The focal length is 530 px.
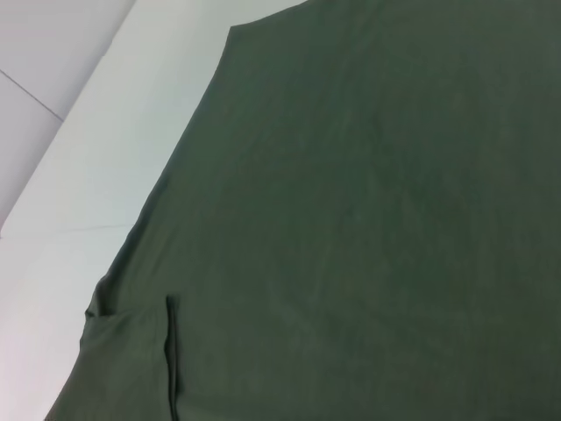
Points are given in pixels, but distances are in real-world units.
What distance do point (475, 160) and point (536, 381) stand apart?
152 millimetres

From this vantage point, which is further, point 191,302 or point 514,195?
point 191,302

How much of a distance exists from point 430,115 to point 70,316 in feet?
1.316

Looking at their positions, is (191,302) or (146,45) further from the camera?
(146,45)

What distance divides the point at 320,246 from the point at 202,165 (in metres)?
0.212

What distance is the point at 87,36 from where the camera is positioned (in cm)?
94.7

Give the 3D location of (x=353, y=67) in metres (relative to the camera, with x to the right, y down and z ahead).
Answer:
(0.064, -0.136, 0.500)

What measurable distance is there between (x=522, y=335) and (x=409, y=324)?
0.208ft

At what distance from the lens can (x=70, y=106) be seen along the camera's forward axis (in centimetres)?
92.2

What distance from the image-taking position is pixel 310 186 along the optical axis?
44.0 centimetres

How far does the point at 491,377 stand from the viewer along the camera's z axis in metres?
0.274

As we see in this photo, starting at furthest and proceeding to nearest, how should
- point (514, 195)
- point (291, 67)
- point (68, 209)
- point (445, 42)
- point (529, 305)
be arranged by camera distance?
1. point (68, 209)
2. point (291, 67)
3. point (445, 42)
4. point (514, 195)
5. point (529, 305)

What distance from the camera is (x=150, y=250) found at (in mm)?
525

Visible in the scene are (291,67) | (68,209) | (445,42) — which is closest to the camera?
(445,42)

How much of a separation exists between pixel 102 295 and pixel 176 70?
36.0 centimetres

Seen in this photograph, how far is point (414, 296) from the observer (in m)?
0.326

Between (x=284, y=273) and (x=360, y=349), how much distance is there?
0.096 meters

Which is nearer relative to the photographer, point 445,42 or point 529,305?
point 529,305

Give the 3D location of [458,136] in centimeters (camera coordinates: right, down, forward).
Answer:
(12.3, -5.4, 37.9)

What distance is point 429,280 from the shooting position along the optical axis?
326 millimetres

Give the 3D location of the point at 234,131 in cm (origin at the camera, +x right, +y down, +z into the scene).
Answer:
(-5.4, -8.6, 56.1)

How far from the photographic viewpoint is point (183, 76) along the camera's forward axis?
717 mm

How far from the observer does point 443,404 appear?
28.1cm
